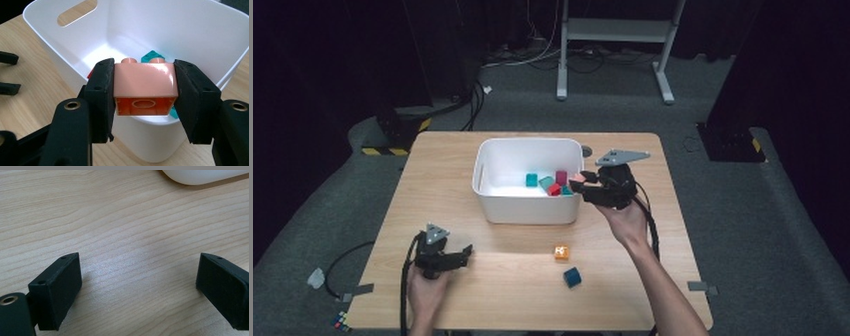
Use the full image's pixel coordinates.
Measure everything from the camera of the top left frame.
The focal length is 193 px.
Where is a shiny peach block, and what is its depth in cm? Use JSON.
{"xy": [145, 84], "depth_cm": 9.8}
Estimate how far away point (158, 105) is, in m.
0.104
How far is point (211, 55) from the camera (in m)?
0.282
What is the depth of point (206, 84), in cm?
7.8
